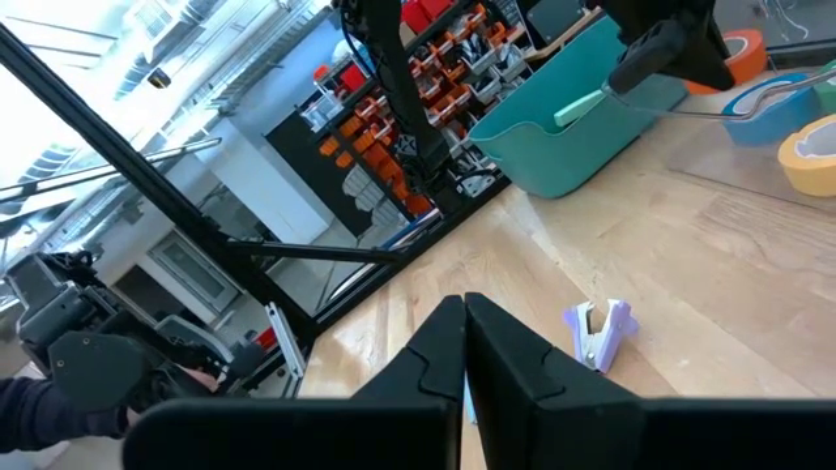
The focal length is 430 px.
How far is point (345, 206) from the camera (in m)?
4.122
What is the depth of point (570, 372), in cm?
6.5
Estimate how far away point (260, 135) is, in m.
4.858
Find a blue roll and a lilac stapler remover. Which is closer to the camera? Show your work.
Blue roll: at (790, 112), depth ≈ 34.4 cm
Lilac stapler remover: at (596, 345), depth ≈ 30.2 cm
Compare the depths: 30.2 < 34.4
Closer to the camera: lilac stapler remover
